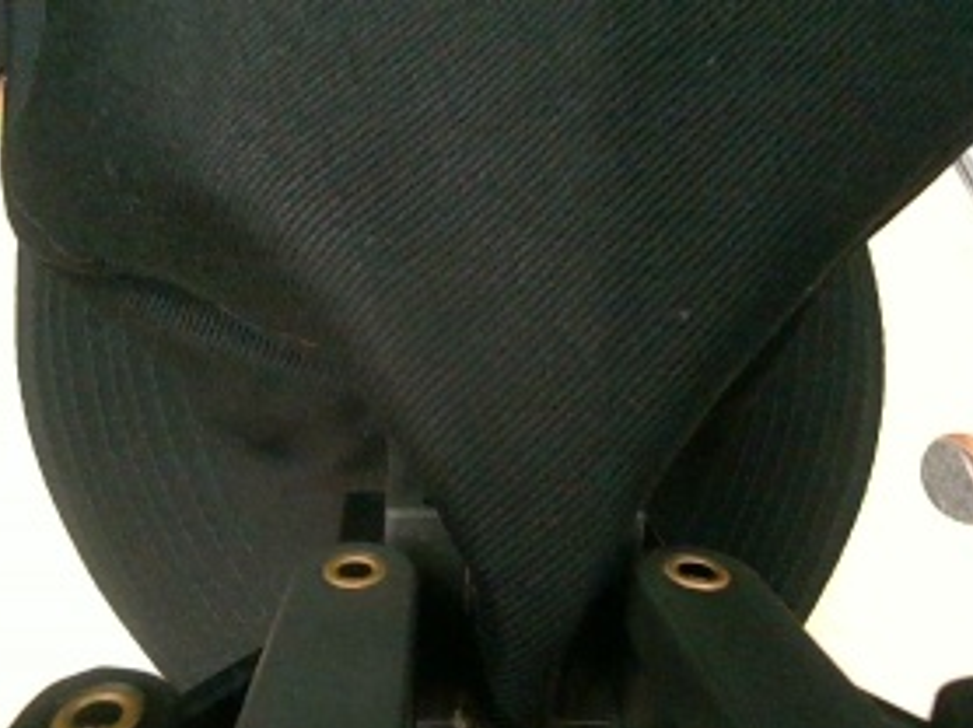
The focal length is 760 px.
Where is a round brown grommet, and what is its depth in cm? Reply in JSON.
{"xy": [967, 477], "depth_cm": 40.8}
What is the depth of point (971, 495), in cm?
40.6
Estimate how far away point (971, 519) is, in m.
0.403
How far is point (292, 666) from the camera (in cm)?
6.3
